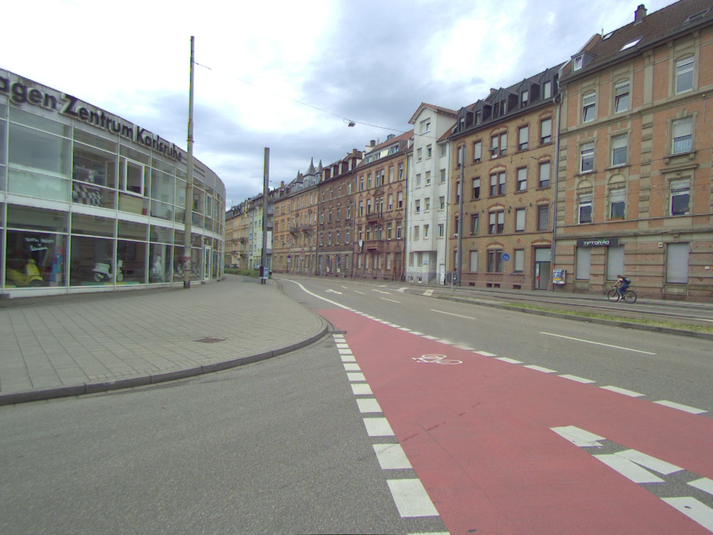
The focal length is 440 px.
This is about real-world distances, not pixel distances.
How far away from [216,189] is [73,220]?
13.7 m

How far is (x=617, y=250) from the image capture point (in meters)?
30.0

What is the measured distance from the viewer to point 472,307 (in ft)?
54.3

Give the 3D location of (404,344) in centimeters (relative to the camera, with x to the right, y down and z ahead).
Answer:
(96, 149, 885)

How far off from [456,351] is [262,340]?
12.3 ft

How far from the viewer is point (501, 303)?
1765cm

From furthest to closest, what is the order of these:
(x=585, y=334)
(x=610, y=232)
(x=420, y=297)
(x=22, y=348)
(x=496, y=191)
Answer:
(x=496, y=191) > (x=610, y=232) > (x=420, y=297) > (x=585, y=334) > (x=22, y=348)

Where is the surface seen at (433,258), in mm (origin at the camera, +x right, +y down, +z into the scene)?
(8394, -937, 47978)

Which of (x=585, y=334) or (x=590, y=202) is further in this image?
(x=590, y=202)

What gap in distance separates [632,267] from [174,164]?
2850cm

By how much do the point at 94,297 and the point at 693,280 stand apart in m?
30.4

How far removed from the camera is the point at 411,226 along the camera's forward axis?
161 ft

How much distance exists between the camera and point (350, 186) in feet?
208

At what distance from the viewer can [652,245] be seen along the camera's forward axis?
27.7m

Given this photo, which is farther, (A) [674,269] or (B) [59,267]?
(A) [674,269]

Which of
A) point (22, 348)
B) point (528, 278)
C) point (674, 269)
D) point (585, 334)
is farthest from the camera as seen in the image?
point (528, 278)

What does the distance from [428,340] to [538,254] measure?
96.4 feet

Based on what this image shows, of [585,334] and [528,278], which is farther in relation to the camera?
[528,278]

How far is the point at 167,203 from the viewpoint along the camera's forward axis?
79.4ft

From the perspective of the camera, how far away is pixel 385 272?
54489mm

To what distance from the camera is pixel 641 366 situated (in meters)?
7.07

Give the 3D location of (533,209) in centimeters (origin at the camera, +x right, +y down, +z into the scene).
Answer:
(1424, -452, 3570)

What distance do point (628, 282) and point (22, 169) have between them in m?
29.0
